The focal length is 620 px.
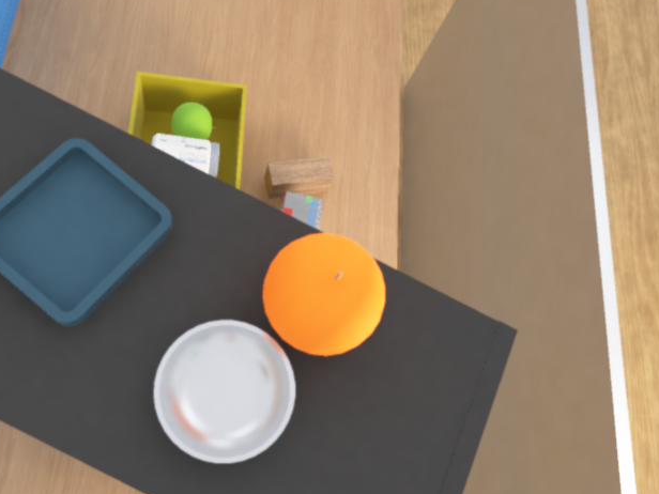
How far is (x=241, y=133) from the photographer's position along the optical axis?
1106 mm

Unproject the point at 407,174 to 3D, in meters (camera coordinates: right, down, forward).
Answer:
(0.248, -0.233, 2.010)

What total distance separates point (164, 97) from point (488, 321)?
915 mm

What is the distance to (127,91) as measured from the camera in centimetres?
121.7

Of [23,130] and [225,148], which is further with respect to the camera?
[225,148]

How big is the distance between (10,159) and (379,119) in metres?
1.001

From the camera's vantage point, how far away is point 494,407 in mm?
1236

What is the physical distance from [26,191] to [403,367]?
0.268 metres

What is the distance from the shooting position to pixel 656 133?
235.2 cm

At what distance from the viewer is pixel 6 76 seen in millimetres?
414

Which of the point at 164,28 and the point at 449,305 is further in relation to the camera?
the point at 164,28

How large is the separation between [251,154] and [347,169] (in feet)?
0.643

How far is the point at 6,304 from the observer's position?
1.201 feet

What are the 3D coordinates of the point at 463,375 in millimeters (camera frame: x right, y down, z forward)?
(89, 86, 415)

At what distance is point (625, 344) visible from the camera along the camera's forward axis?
2.035m

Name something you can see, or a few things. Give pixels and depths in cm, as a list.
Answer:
- block (299,176): 116.3 cm
- tray (71,231): 38.6 cm
- bowl (224,391): 37.4 cm

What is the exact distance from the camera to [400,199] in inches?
80.00
